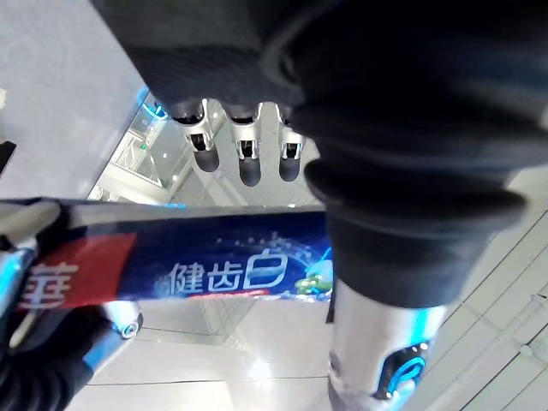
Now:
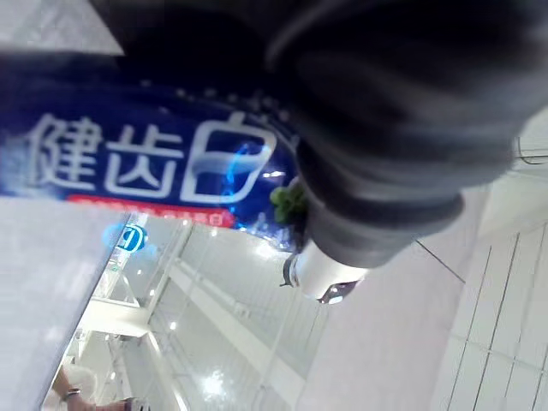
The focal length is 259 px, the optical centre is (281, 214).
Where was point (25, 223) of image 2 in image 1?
[81, 37]
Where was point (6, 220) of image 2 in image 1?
[67, 29]
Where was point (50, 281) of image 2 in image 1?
[99, 97]
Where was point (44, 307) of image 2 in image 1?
[92, 119]
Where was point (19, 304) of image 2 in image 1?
[74, 109]
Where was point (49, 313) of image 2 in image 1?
[96, 125]
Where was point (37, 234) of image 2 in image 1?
[90, 50]
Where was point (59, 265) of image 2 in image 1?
[106, 86]
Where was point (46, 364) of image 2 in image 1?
[92, 165]
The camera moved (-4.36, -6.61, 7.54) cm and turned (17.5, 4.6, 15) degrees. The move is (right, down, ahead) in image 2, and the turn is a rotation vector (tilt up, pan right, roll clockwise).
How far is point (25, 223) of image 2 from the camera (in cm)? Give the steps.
In image 1: (81, 37)
Lens distortion: small
Without the rotation = (81, 37) rotated by (-17.5, -4.6, -15) degrees = (44, 181)
Parallax in y = 181 - 223 = -42 px
Pixels from centre = 181 - 214 = -33 px
Depth = (focal length · move down - pixels from centre · move ahead) / parallax = (259 · (-6.61) - (-33) · 7.54) / (-42) = (-1711.99 - (-248.82)) / (-42) = -1463.17 / (-42) = 34.8 cm
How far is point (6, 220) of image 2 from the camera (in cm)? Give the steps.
In image 1: (67, 29)
Lens distortion: small
Without the rotation = (67, 29) rotated by (-17.5, -4.6, -15) degrees = (30, 177)
Parallax in y = 177 - 220 = -43 px
Pixels from centre = 177 - 214 = -37 px
Depth = (focal length · move down - pixels from centre · move ahead) / parallax = (259 · (-6.61) - (-37) · 7.54) / (-43) = (-1711.99 - (-278.98)) / (-43) = -1433.01 / (-43) = 33.3 cm
